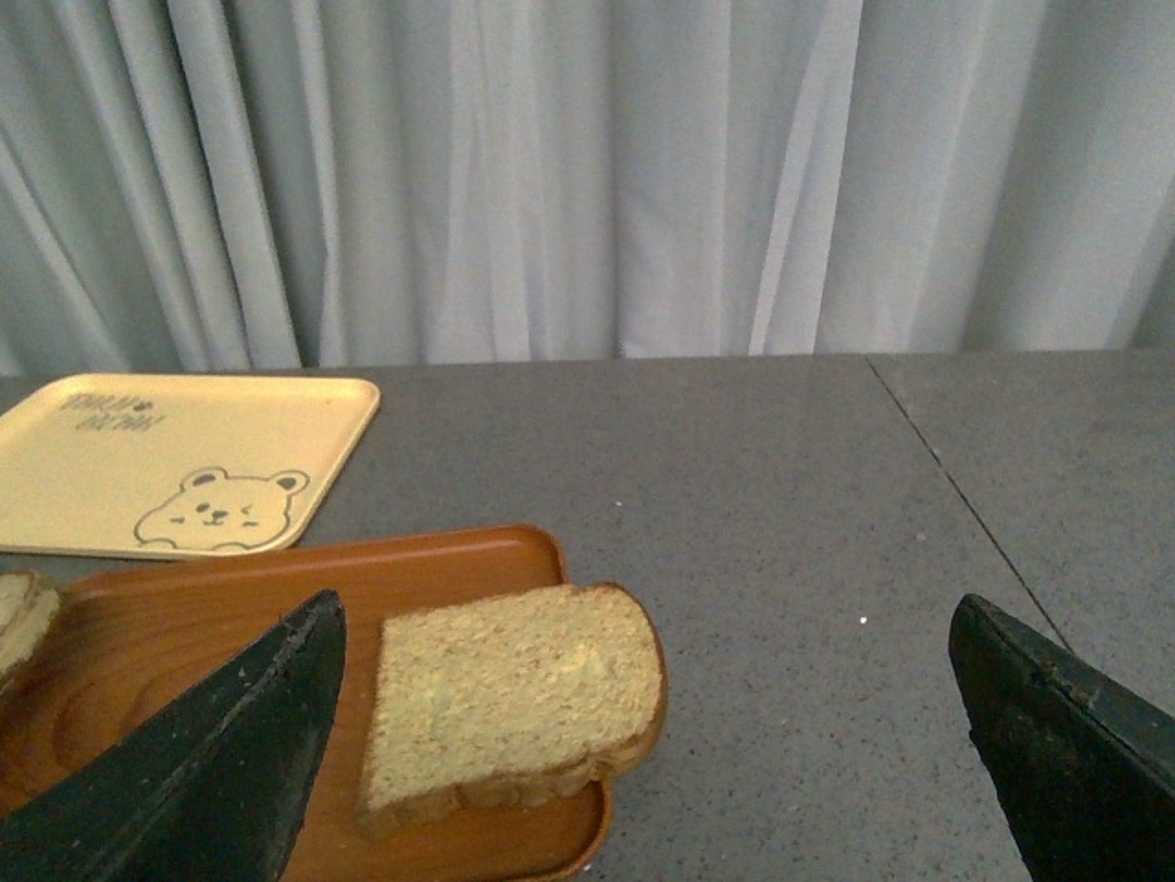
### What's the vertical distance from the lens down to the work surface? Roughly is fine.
314 millimeters

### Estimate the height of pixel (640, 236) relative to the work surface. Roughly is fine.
121 millimeters

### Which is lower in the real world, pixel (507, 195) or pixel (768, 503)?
Pixel (768, 503)

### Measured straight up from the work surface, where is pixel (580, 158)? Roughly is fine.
179 millimeters

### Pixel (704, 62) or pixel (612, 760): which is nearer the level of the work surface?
Pixel (612, 760)

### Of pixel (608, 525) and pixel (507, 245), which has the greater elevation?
Pixel (507, 245)

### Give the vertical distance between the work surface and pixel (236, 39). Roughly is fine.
272 millimeters

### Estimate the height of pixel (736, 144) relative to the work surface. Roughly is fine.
196 millimeters

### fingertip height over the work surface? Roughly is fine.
240 millimeters

